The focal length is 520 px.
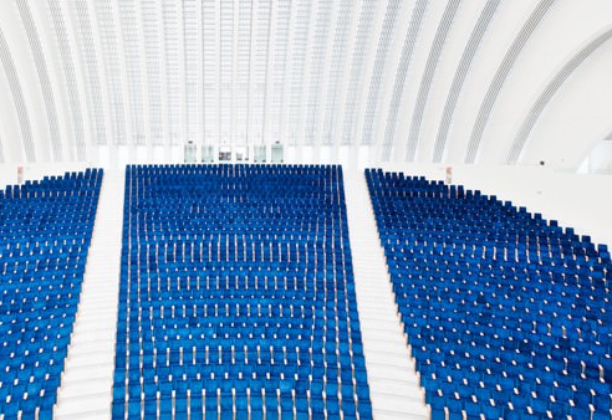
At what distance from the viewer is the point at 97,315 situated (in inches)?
438

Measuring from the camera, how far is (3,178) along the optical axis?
59.3ft

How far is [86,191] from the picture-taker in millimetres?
16975

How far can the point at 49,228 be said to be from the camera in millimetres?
14106

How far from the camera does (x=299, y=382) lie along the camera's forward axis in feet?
31.1

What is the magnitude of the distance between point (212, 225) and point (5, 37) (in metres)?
9.91

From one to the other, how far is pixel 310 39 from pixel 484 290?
11.8 meters

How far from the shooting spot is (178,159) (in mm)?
23272

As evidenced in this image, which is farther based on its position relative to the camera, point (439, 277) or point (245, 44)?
point (245, 44)

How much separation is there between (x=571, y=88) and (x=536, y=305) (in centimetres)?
919

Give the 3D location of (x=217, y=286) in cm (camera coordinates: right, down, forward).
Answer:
(-213, 170, 1191)

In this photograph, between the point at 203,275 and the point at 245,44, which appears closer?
the point at 203,275

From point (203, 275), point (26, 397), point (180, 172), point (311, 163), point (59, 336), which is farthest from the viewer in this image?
point (311, 163)

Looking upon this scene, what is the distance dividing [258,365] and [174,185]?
30.3ft

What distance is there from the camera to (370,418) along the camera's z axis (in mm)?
8902

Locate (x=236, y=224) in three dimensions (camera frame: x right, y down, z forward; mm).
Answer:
(-2104, 357, 14927)

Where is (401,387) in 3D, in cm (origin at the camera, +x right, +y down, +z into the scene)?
(162, 314, 998)

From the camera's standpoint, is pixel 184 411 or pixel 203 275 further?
pixel 203 275

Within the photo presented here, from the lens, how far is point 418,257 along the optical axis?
1378 cm

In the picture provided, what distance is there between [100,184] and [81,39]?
5801 millimetres

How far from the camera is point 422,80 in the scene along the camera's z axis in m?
20.4

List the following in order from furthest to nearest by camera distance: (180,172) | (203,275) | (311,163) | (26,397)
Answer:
(311,163) > (180,172) > (203,275) > (26,397)

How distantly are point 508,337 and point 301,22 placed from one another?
1357cm
